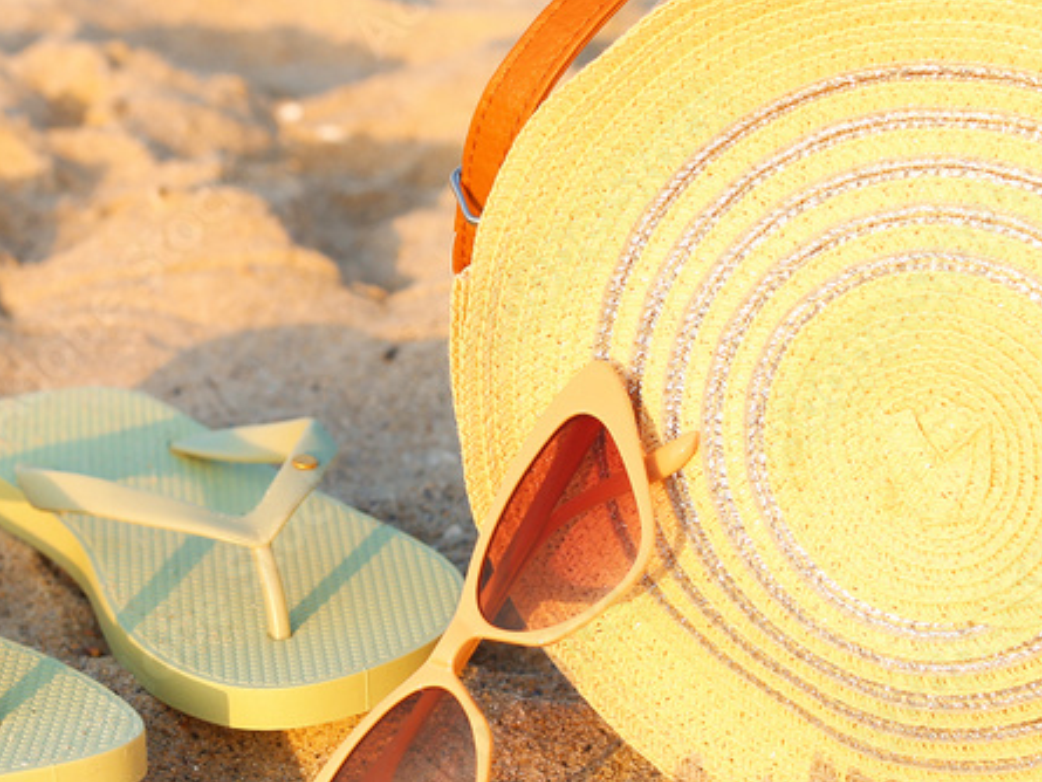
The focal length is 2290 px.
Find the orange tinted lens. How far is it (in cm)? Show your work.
Pixel: (560, 532)
Endpoints: (516, 628), (607, 431)
Apparent span = √((607 − 516)² + (628 − 431)²) = 217 px
Real span ≈ 5.6 cm
Depth = focal length × real span / apparent span = 2290 × 5.6 / 217 = 59.1 cm
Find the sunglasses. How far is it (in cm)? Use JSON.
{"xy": [506, 600], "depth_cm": 59.3}
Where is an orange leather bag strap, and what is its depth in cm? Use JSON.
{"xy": [579, 31], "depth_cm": 60.4}
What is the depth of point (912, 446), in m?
0.56
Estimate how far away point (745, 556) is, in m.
0.58
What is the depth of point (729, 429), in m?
0.58
